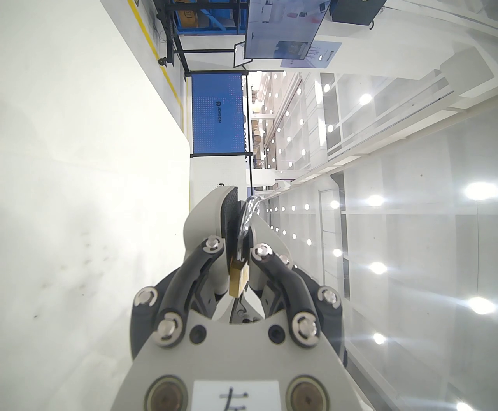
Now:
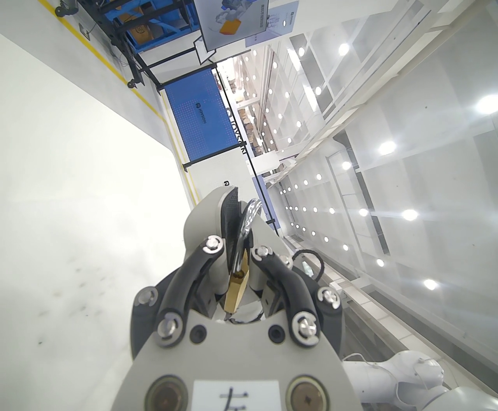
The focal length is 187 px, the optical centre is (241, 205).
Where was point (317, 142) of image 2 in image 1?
[315, 174]
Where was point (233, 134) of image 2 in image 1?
[243, 141]
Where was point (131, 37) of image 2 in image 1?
[177, 18]
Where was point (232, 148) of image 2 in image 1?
[237, 155]
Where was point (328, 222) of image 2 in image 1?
[302, 251]
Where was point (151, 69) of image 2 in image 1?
[186, 54]
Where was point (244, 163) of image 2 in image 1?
[243, 172]
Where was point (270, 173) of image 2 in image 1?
[262, 189]
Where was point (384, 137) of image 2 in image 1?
[376, 190]
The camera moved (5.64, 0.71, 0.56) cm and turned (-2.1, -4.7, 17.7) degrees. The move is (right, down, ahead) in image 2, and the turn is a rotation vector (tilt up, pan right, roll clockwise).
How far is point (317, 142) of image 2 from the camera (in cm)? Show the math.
In image 1: (315, 174)
Lens distortion: small
With the camera's turn undone = (315, 174) rotated by (2.1, 4.7, -17.7) degrees = (319, 141)
Shift in x = 319 - 317 = 2 px, too small to triangulate
Depth by eye ≈ 496.2 cm
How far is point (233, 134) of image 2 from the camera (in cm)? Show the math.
In image 1: (243, 141)
Lens distortion: small
With the camera's turn undone = (243, 141) rotated by (2.1, 4.7, -17.7) degrees = (237, 133)
Shift in x = 237 - 233 = 4 px, too small to triangulate
Depth by eye ≈ 312.3 cm
